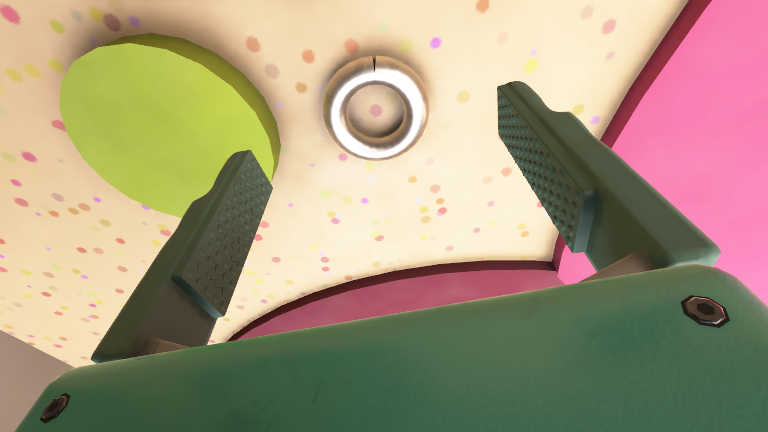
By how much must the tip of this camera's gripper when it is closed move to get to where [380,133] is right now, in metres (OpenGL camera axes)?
(0.002, 0.025, -0.084)

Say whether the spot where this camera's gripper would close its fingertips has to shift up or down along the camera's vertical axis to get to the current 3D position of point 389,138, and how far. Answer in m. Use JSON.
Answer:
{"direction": "up", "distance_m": 0.019}

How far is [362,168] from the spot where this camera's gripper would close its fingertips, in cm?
10.3

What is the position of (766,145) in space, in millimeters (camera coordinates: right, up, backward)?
(252, 47, -217)

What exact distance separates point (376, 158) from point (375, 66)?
0.192 ft

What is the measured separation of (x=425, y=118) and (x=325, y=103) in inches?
2.44

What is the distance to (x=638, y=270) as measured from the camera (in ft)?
0.203

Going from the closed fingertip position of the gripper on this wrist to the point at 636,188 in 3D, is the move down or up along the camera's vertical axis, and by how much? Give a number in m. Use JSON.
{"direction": "down", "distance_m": 0.026}

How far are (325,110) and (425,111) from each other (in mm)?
61

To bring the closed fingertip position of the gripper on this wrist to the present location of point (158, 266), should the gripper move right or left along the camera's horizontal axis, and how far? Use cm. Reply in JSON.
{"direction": "left", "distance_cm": 6.1}

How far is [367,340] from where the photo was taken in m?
0.048

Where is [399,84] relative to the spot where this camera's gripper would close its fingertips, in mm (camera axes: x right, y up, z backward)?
(13, 44, -47)

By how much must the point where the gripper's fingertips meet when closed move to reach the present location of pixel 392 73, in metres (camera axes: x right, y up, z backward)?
(0.009, 0.049, -0.043)

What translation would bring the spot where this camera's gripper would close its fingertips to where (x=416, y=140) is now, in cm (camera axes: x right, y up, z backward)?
(2.6, 1.8, -7.3)

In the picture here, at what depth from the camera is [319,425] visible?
0.134 feet

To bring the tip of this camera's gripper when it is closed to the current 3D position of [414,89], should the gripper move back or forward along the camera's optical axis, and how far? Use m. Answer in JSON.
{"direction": "forward", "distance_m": 0.050}

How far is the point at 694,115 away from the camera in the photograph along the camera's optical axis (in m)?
0.202

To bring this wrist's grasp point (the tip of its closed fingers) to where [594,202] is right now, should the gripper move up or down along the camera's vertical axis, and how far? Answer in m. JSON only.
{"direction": "down", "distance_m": 0.029}

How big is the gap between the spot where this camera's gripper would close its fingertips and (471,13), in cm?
10.3

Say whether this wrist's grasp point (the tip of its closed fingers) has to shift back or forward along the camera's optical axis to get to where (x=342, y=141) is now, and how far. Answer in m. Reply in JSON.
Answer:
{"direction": "forward", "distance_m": 0.070}
